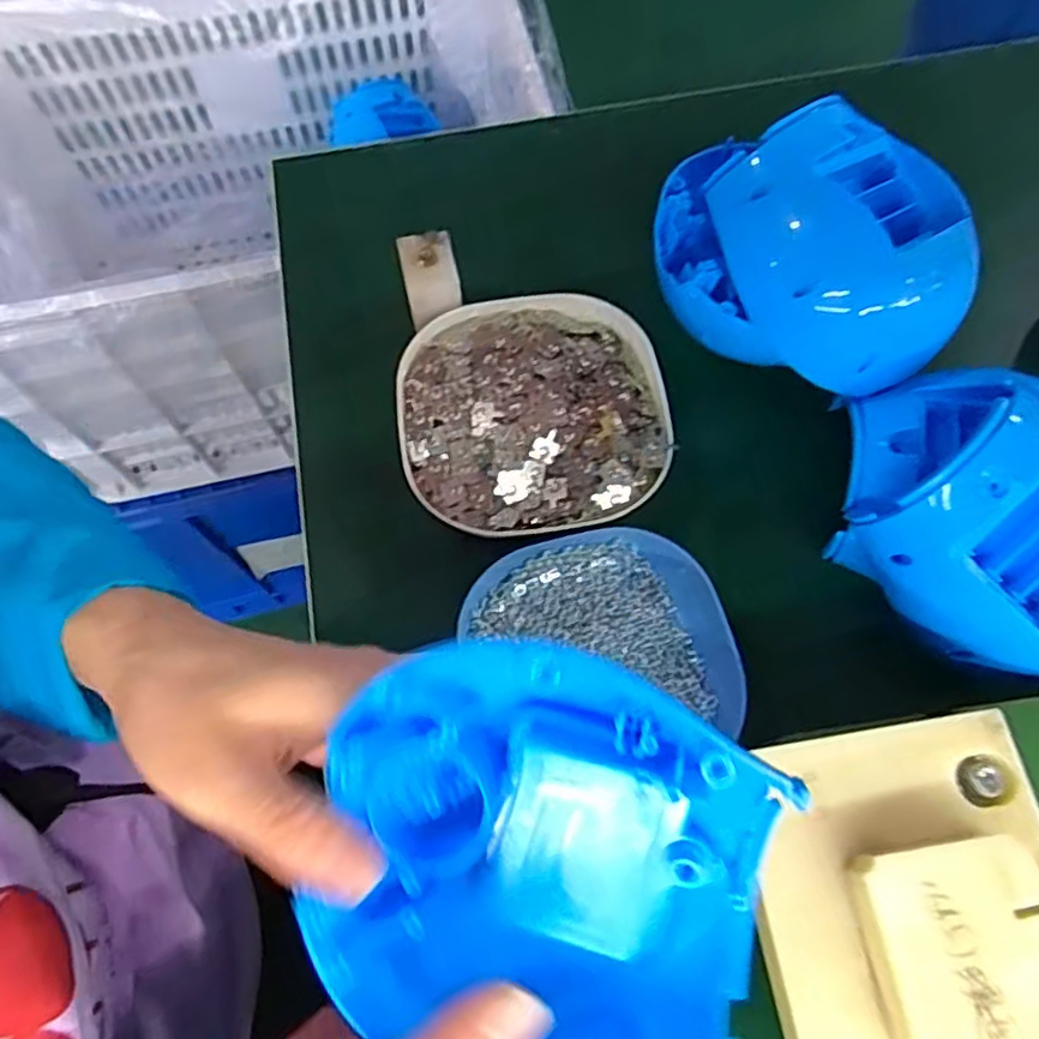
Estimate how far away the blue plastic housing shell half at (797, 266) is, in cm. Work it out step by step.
Endpoints: (653, 246), (979, 246)
Actual span ~ 17.2 cm
Apparent span = 979 - 653 = 326 px
Focal length ~ 750 px
Depth = focal length * actual span / apparent span = 750 * 17.2 / 326 = 39.6 cm
